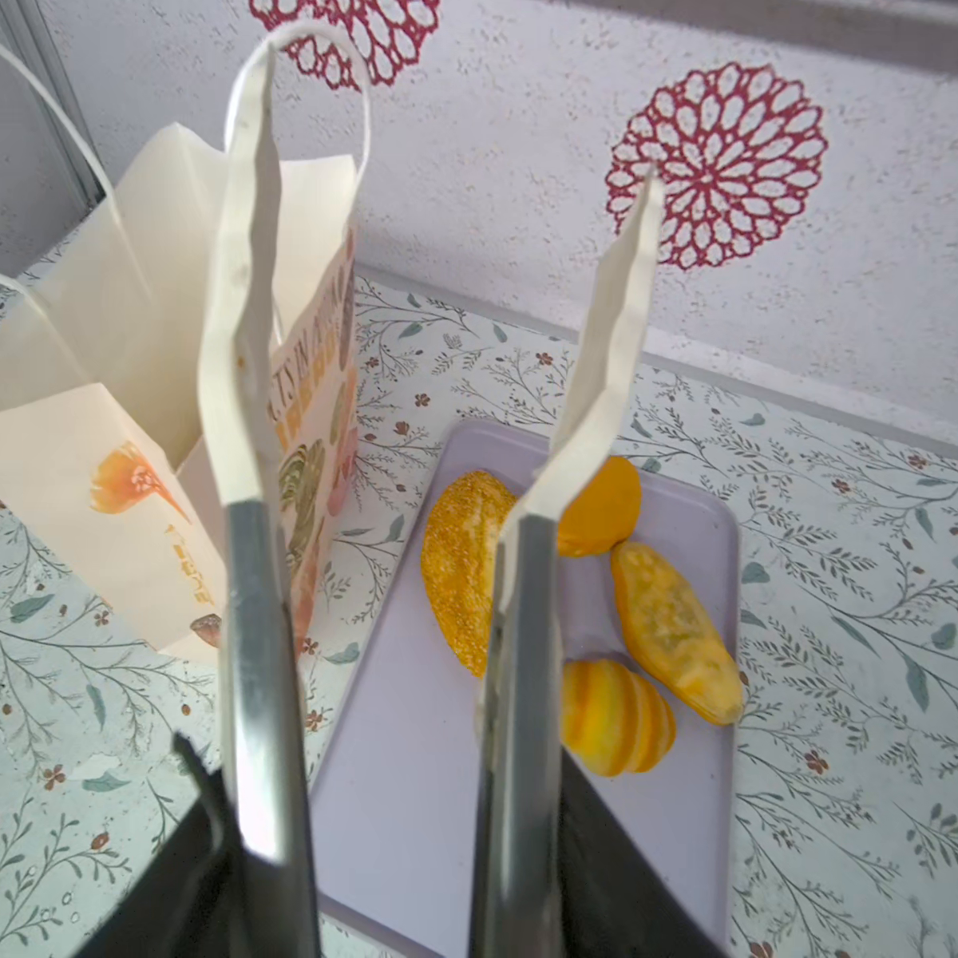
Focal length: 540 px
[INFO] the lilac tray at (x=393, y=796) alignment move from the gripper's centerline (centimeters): 0.3 to the left, 26.4 down
